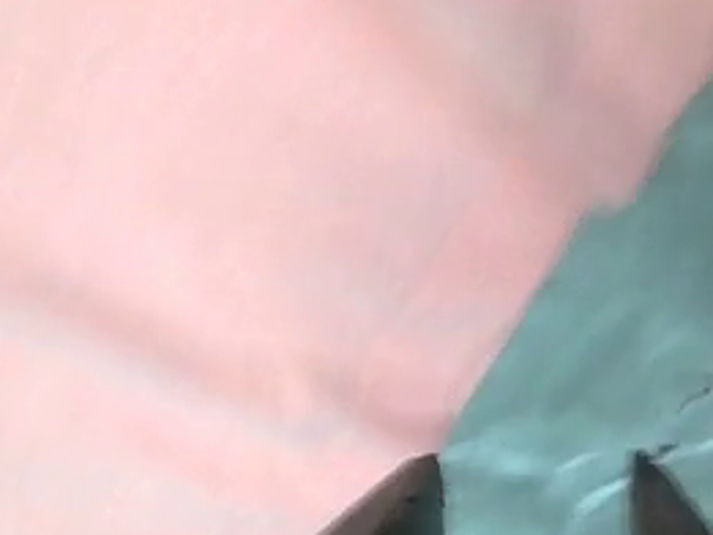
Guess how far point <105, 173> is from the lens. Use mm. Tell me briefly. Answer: The distance from the camera to point <105, 173> is 234 mm.
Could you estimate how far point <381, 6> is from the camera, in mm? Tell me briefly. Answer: The z-distance from the camera to point <381, 6> is 226 mm.
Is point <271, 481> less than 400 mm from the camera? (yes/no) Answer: yes
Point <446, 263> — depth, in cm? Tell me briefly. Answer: From where the picture was taken, point <446, 263> is about 25.5 cm away.
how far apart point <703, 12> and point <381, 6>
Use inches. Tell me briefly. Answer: Straight-line distance, point <703, 12> to point <381, 6>: 2.9 in.
